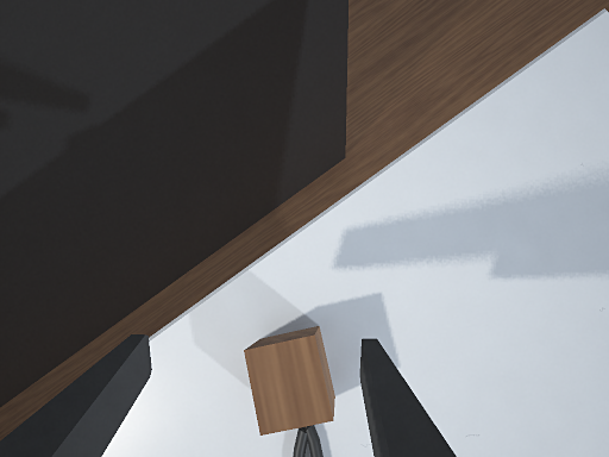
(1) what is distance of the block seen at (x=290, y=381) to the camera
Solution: 15.4cm
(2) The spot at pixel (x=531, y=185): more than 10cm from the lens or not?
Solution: yes
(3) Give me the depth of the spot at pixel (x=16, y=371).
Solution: 86.5cm
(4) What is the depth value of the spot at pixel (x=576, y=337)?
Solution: 17.5cm
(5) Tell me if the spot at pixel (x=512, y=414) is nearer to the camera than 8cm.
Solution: no
